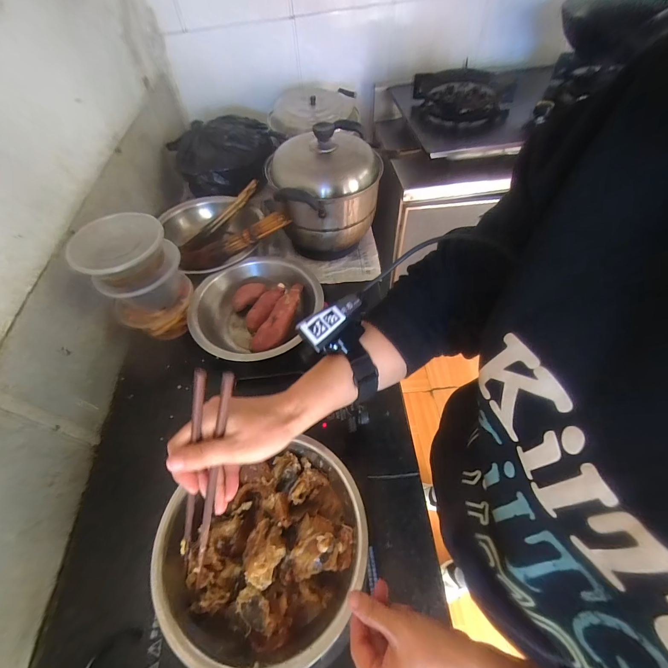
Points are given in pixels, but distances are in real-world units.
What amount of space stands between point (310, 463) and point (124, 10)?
1.05 m

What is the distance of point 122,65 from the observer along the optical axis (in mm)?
726

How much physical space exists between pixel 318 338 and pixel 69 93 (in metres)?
0.67

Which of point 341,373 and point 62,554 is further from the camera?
point 62,554

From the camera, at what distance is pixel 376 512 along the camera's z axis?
0.48m

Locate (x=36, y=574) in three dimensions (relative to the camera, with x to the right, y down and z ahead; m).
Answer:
(-0.393, 0.318, 0.425)

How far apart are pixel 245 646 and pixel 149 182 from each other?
2.914 feet

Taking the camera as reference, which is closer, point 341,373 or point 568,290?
point 568,290

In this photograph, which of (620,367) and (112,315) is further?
(112,315)

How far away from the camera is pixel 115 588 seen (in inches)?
17.52

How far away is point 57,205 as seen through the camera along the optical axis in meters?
0.51

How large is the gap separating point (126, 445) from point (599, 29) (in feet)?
5.43

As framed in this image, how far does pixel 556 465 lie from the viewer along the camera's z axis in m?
0.21

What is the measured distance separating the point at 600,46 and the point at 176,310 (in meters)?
1.46

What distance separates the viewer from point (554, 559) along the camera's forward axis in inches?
8.45

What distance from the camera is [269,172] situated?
67.3cm

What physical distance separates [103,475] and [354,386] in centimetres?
48.6

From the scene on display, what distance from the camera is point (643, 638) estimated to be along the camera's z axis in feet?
0.57

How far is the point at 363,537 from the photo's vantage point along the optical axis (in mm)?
340

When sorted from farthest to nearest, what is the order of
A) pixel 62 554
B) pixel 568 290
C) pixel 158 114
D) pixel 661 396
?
pixel 158 114 > pixel 62 554 > pixel 568 290 > pixel 661 396

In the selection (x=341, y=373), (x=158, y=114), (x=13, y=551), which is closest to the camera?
(x=341, y=373)

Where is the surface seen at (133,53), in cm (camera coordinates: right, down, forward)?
(-47.2, -66.0, 75.8)

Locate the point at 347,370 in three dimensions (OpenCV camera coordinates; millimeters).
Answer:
(14, 36, 315)
